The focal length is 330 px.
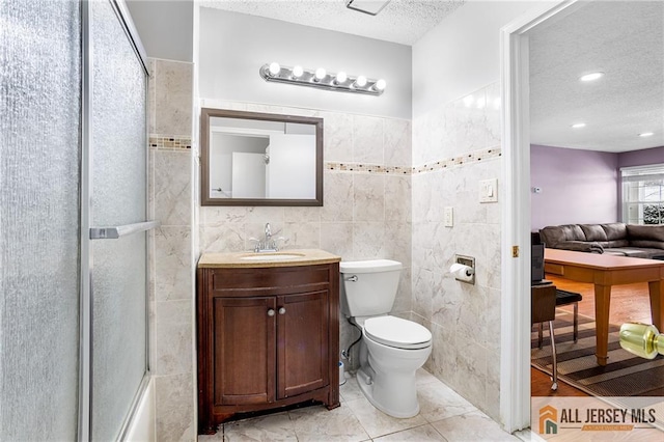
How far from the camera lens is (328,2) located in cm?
200

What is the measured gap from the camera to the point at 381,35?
236 cm

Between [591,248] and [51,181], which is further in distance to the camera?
[591,248]

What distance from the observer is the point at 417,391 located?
6.72 ft

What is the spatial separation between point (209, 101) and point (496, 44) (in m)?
1.67

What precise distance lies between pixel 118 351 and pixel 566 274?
3148 mm

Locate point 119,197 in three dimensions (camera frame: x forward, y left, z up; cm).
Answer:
(108, 70, 8)

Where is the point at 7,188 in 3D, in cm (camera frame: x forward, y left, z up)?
(53, 52, 5)

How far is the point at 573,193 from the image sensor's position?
255 inches

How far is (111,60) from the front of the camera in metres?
1.00

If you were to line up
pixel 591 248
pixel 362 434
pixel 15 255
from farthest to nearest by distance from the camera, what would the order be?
1. pixel 591 248
2. pixel 362 434
3. pixel 15 255

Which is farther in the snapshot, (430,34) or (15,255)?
(430,34)

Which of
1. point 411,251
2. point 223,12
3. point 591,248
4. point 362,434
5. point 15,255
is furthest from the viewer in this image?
point 591,248

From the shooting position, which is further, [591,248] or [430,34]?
[591,248]

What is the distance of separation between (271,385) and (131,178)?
1188mm

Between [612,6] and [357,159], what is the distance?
5.68 ft

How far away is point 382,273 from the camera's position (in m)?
2.13

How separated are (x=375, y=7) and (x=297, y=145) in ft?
3.16

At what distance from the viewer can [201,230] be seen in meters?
2.04

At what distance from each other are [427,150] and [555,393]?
1711 millimetres

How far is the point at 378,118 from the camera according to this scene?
241 cm

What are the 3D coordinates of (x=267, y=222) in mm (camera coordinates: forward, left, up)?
(2168, 428, -10)

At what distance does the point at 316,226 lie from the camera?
2.28m
